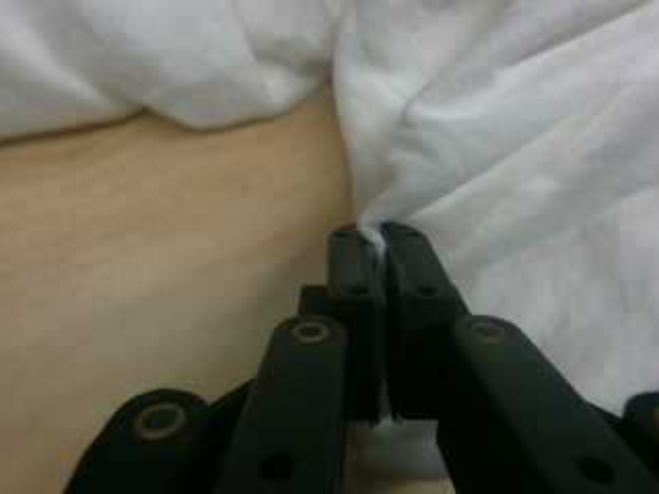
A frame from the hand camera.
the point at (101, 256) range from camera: 12.2 centimetres
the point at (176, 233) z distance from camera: 12.6 centimetres
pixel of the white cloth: (563, 155)
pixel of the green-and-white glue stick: green-and-white glue stick not visible
